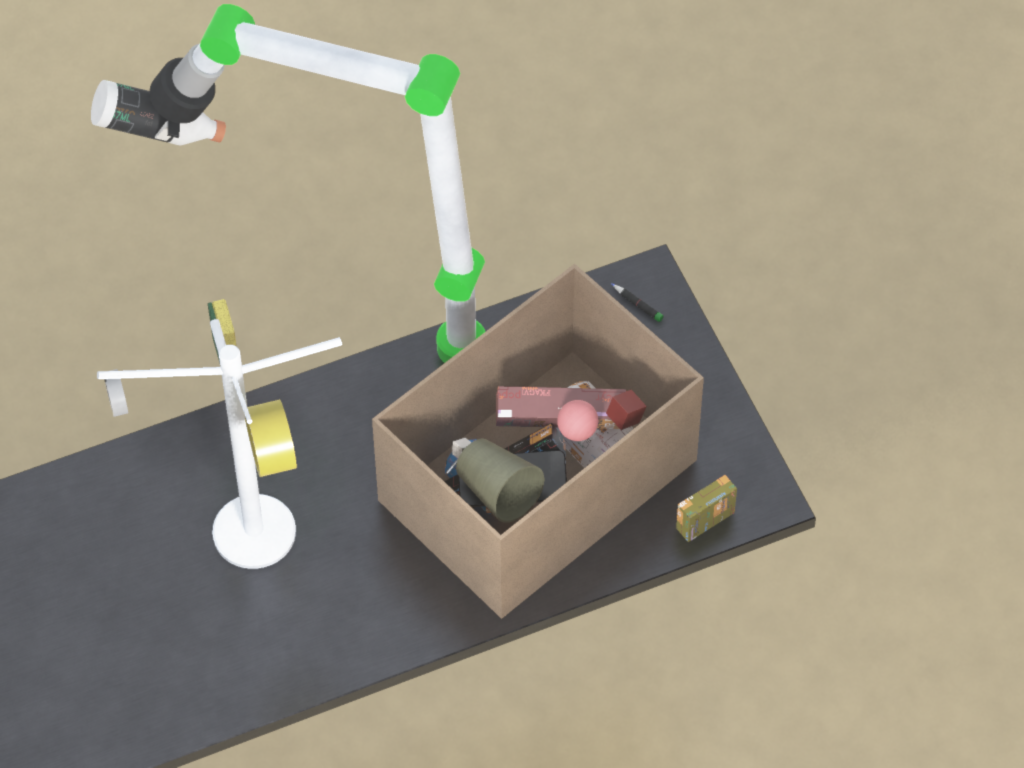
Operator: what is distance of the cup @ (500, 479) to the camera
Use metres. Leave out the unit.
Robot: 4.46
Operator: What's the depth to the box @ (706, 508) in metres? Leave out the unit.
Robot: 4.61
Operator: Give an estimate of the distance between the cup @ (500, 479) and the spot at pixel (159, 111). Use metres. Leave out the unit.
Robot: 0.69
Operator: If I'm looking through this camera, how far away is the spot at pixel (149, 708) in metres? Leave out the unit.
Robot: 4.52
Operator: In this picture, how far from the camera is the spot at pixel (159, 111) in metres? Leave out the unit.
Robot: 4.52
Operator: What's the length of the vector from the spot at pixel (149, 708) to the box @ (706, 508) in metres? Leave out the unit.
Robot: 0.82
